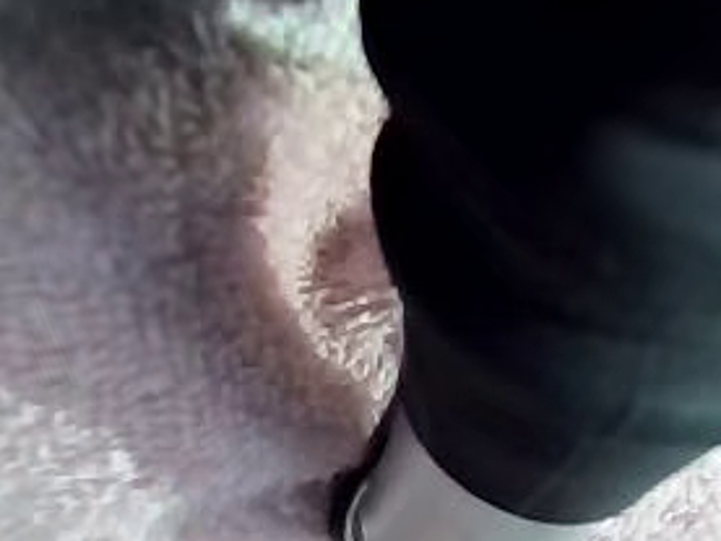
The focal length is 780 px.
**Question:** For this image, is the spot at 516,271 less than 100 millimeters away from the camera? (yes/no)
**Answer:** Yes.

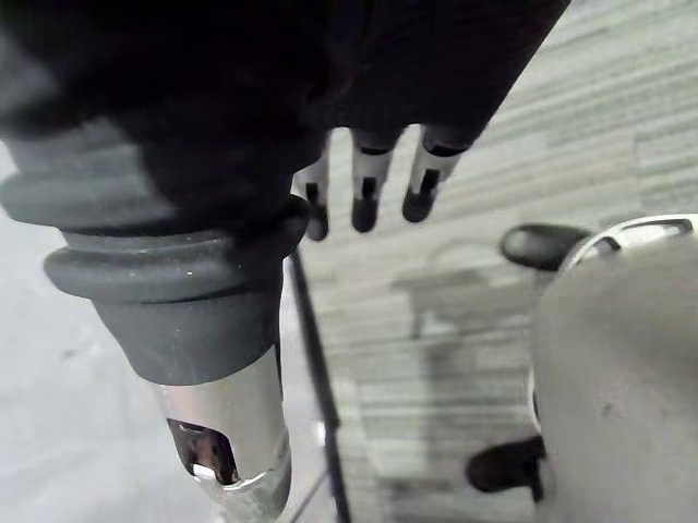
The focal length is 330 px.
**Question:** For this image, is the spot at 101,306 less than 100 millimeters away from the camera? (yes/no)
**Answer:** Yes.

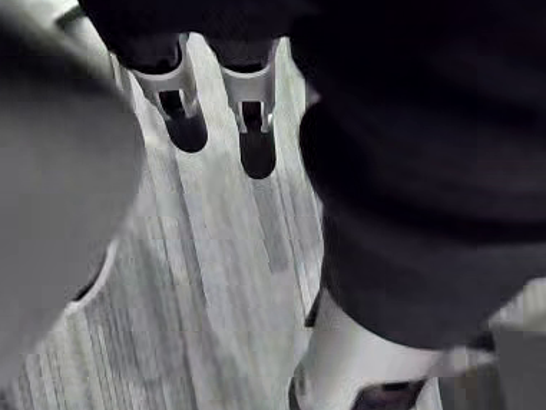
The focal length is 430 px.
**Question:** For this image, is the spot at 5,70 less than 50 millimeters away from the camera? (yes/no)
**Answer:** No.

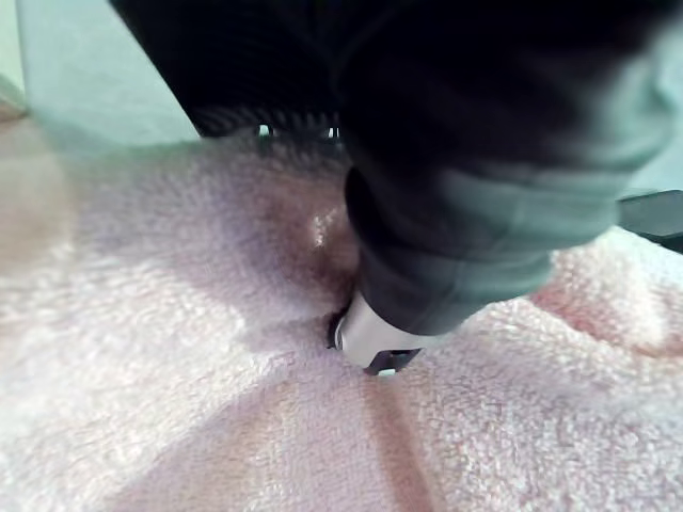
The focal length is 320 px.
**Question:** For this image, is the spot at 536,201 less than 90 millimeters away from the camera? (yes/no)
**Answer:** Yes.

